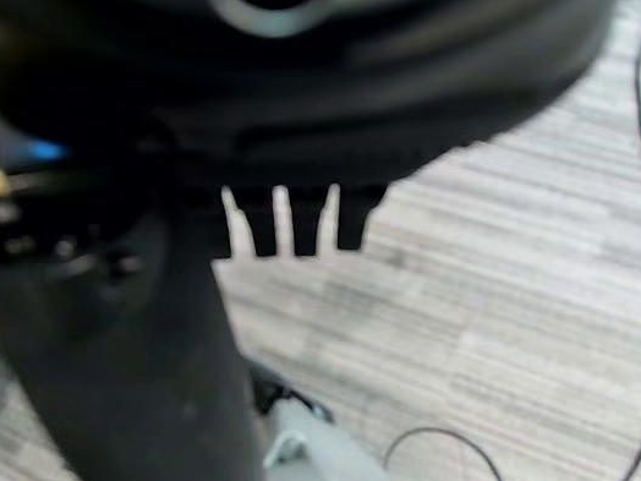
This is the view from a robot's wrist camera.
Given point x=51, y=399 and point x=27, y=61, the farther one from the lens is point x=51, y=399.
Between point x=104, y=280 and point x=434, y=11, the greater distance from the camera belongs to point x=104, y=280.
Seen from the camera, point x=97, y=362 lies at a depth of 7.6cm.
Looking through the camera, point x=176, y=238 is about 8.4cm away.
